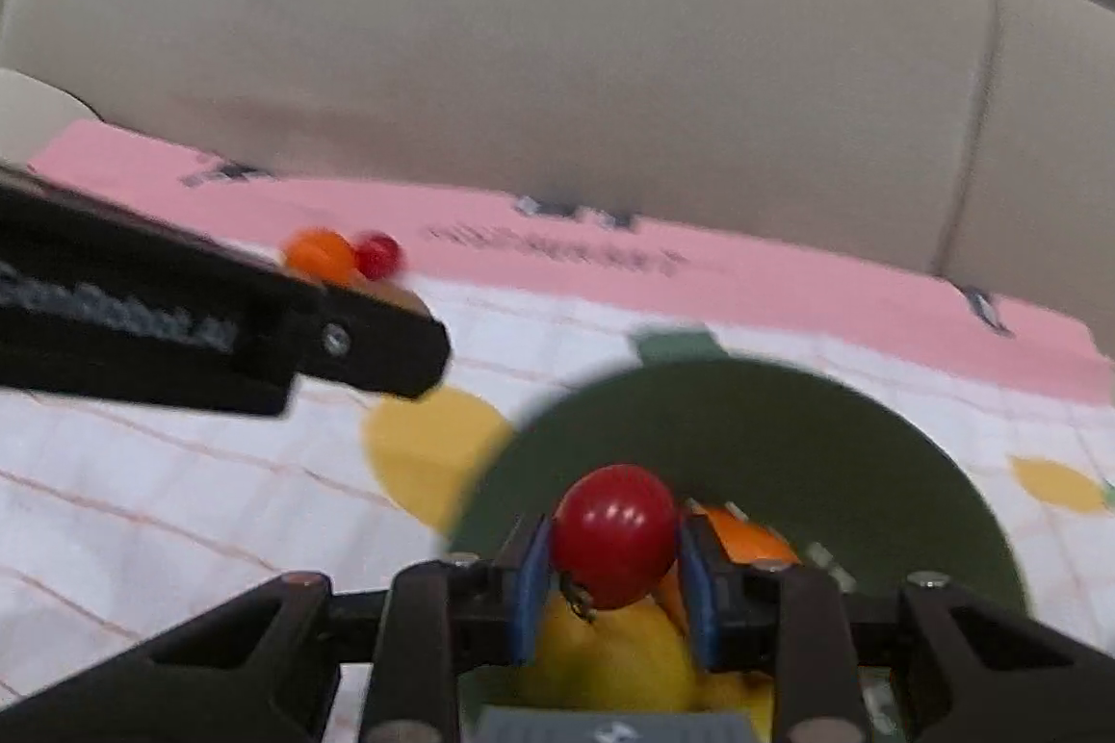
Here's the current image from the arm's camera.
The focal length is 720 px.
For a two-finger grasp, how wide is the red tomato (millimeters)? About 27mm
